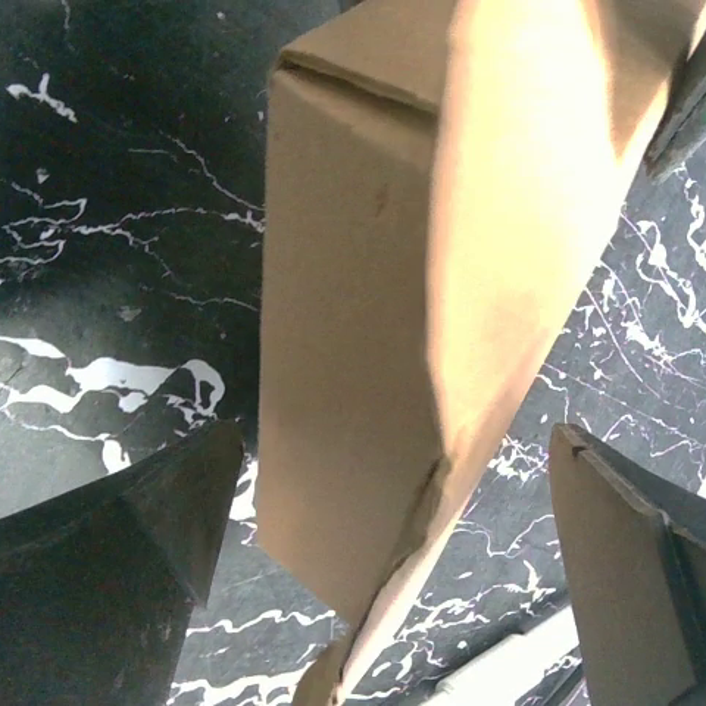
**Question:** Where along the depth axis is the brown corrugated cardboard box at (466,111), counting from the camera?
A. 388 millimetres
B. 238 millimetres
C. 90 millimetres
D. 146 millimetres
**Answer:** C. 90 millimetres

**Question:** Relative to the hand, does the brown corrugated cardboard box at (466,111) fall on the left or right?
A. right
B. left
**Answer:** A. right

